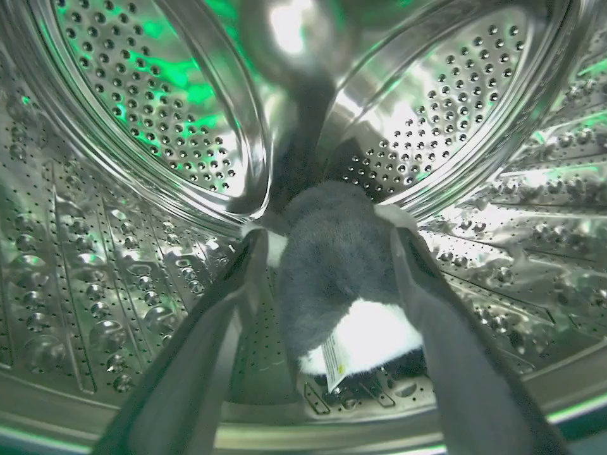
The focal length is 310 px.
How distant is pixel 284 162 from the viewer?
36.6cm

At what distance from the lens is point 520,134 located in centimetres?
30.1

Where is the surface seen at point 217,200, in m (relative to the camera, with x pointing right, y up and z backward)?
(-0.106, 0.033, -0.385)

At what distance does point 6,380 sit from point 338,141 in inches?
12.69

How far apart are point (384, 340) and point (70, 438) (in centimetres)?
17.7

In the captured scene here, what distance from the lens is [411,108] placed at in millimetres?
334

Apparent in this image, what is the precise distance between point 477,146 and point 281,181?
23.2cm

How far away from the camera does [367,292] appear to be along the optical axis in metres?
0.216

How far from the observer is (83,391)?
16.7cm

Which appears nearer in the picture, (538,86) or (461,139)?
(538,86)

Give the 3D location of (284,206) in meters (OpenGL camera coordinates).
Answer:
(-0.025, 0.025, -0.376)

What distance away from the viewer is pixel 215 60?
12.03 inches

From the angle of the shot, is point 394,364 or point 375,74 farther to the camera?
point 375,74

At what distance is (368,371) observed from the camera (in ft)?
0.721

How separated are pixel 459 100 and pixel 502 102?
0.143 feet

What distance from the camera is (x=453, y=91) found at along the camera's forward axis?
316 mm

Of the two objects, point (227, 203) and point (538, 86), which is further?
point (227, 203)
